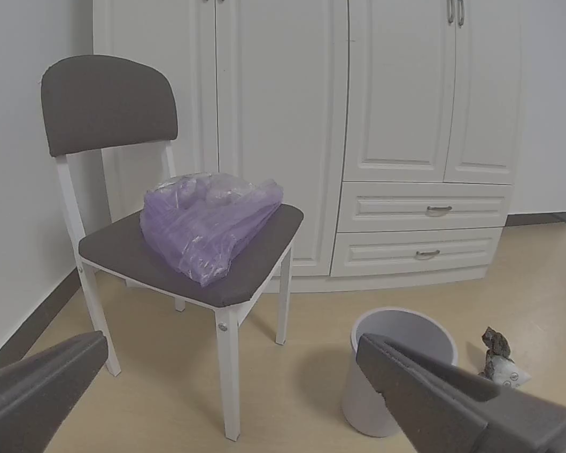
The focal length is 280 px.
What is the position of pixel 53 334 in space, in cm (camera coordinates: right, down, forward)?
(-74.1, 38.3, 69.6)

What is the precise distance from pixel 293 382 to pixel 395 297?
22.53 inches

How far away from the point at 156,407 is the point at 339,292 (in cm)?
75.9

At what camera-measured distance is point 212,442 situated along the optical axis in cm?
52.3

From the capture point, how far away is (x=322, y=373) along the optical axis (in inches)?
29.05

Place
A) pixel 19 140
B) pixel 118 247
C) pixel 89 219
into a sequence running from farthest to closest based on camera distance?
pixel 89 219 → pixel 19 140 → pixel 118 247

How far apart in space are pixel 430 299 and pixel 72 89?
1.317 meters

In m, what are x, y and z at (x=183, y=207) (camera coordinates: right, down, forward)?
(-0.185, -0.035, 0.492)

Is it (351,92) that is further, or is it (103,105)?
(351,92)

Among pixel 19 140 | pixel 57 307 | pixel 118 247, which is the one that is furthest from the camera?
pixel 57 307

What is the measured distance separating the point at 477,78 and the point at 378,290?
2.864 ft

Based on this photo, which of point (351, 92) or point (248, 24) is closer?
point (248, 24)

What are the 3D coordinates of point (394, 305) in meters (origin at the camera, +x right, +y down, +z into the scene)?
(0.430, 0.300, 1.034)

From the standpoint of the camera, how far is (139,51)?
0.653 metres

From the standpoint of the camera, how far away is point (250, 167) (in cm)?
84.7

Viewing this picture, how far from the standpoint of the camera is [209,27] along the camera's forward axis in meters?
0.658

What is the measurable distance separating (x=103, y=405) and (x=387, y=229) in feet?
3.396

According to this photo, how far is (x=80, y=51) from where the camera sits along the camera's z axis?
31.65 inches

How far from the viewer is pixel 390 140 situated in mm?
870

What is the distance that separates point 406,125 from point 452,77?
0.816 feet

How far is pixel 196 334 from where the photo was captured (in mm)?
830

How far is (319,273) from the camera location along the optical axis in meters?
1.040

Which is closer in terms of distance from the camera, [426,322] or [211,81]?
[426,322]
